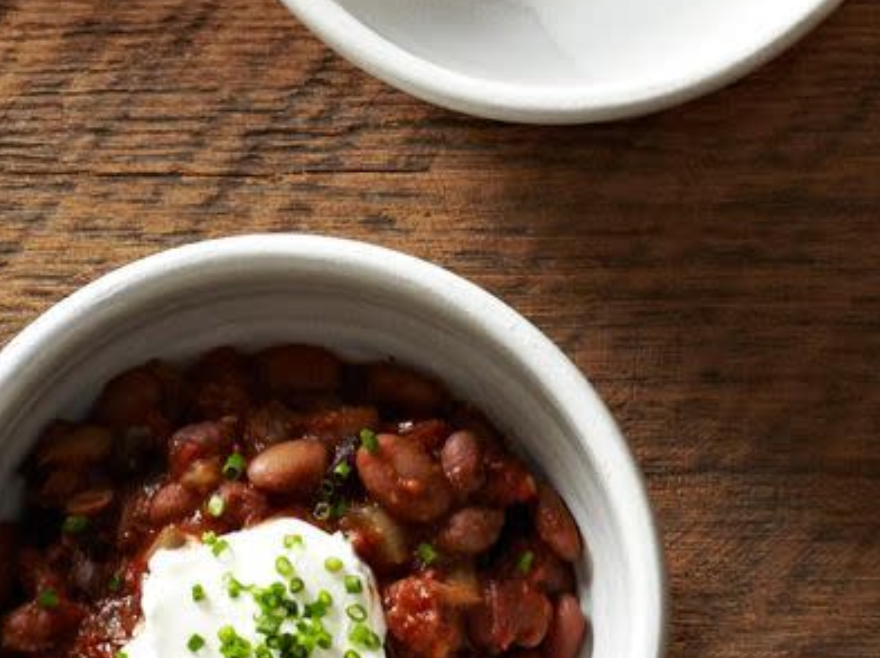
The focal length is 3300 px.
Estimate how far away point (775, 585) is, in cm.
62.6
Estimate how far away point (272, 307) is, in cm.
58.4
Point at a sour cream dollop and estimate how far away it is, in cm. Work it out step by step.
Position in the image: (263, 636)
Edge pixels: (137, 627), (384, 645)
Size in pixels = √((384 − 137)² + (645 − 627)²) = 248 px
Real size ≈ 4.2 cm
Distance = focal length × real size / size in pixels = 3300 × 4.2 / 248 = 55.9 cm
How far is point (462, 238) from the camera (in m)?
0.630
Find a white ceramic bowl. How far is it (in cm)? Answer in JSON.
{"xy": [357, 330], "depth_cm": 58.8}
